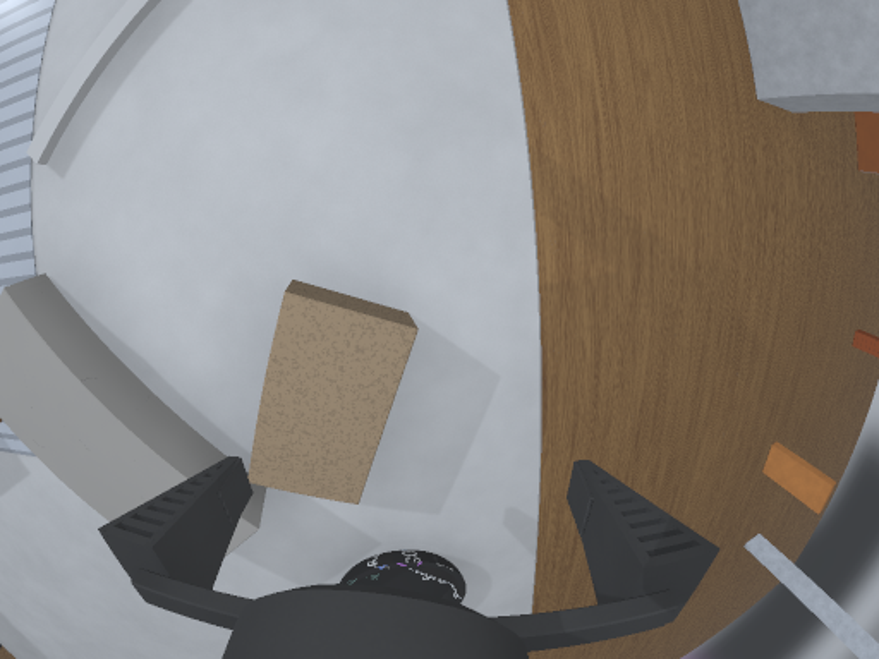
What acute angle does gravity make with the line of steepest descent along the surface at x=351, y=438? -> 90 degrees
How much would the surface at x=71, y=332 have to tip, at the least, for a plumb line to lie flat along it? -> 0 degrees
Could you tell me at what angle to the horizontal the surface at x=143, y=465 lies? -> 0 degrees
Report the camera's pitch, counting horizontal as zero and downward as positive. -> 68 degrees
